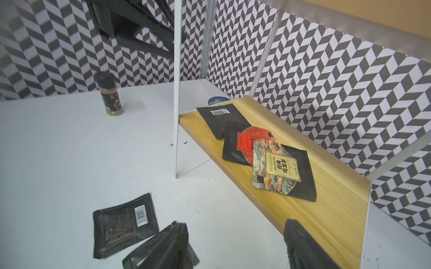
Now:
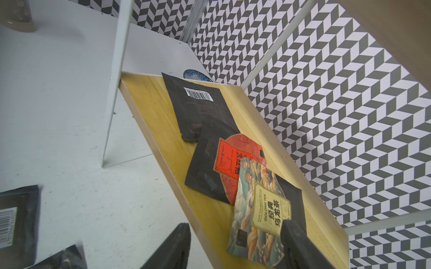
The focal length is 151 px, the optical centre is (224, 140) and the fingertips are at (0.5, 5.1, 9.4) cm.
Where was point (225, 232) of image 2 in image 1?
[250, 179]
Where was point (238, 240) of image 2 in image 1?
[258, 180]
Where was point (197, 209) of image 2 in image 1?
[232, 170]
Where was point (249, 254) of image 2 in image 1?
[265, 186]
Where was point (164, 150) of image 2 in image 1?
[208, 146]
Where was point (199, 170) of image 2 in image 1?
[228, 151]
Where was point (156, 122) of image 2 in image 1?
[200, 134]
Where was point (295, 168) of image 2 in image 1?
[304, 140]
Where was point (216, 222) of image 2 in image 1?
[244, 175]
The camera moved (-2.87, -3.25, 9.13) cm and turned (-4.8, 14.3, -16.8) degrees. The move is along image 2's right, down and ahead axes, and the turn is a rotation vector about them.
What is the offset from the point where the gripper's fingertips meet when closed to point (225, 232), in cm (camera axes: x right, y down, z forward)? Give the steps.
Same point in image 1: (250, 179)
Lens distortion: small
Corrected for the turn = (250, 179) rotated by (4.8, -14.3, 16.8) degrees = (202, 166)
Disparity in y = 166 - 232 = -66 px
Pixels from centre = 166 - 140 = 26 px
Depth = (focal length * move down - pixels from centre * move ahead) / disparity = (151 * (-3.25) - 26 * 9.13) / (-66) = (-490.75 - 237.38) / (-66) = -728.13 / (-66) = 11.0 cm
Right of the camera: about 0.0 cm
Down from the camera: about 6.3 cm
From the fingertips = (right, down, depth) - fingertips = (0.0, 6.3, 11.0) - (0.5, 5.1, 9.4) = (-0.5, 1.2, 1.6) cm
Would closing now pinch that exact spot? maybe
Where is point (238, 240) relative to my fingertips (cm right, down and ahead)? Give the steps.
Same point in image 1: (258, 180)
Lens distortion: small
Corrected for the turn = (258, 180) rotated by (4.8, -14.3, 16.8) degrees = (209, 169)
Disparity in y = 169 - 240 = -71 px
Pixels from centre = 169 - 140 = 29 px
Depth = (focal length * move down - pixels from centre * move ahead) / disparity = (151 * (-3.25) - 29 * 9.13) / (-71) = (-490.75 - 264.77) / (-71) = -755.52 / (-71) = 10.6 cm
Right of the camera: about 1.0 cm
Down from the camera: about 6.6 cm
From the fingertips = (right, down, depth) - fingertips = (1.0, 6.6, 10.6) - (0.5, 5.1, 9.4) = (0.5, 1.5, 1.2) cm
Would closing now pinch that exact spot? no
